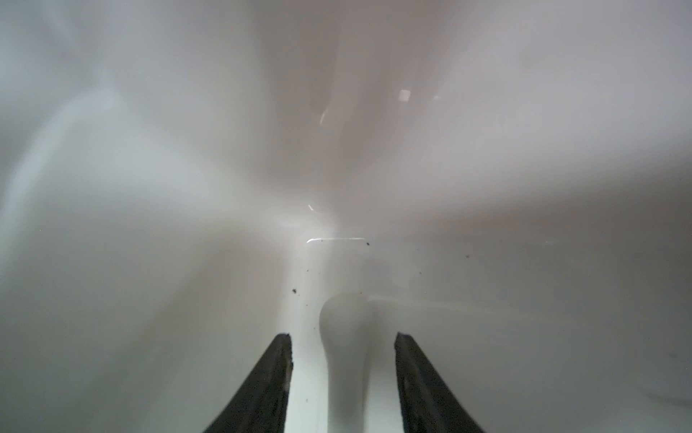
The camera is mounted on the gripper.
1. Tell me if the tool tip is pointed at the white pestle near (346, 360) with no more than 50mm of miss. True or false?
true
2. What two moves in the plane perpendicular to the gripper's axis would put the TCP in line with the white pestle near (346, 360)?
3mm to the right, then 30mm down
